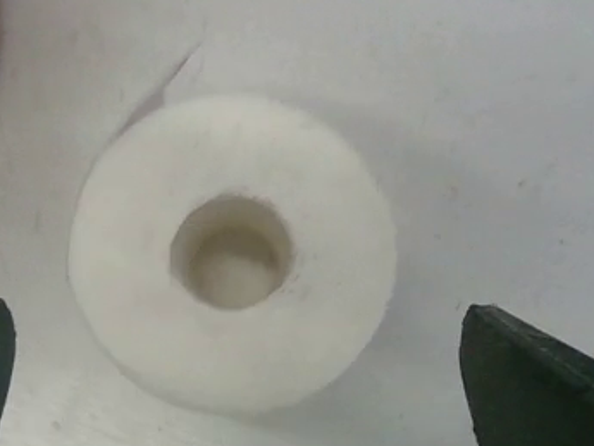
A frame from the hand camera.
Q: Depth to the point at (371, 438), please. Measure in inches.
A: 14.1 in.
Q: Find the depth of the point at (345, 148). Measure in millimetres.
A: 254 mm.
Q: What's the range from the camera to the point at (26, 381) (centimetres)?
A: 34.6 cm.
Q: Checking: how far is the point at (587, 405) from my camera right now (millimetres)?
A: 96 mm.
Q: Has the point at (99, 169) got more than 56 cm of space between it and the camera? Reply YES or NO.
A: NO.
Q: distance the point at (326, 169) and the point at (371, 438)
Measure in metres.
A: 0.162 m.
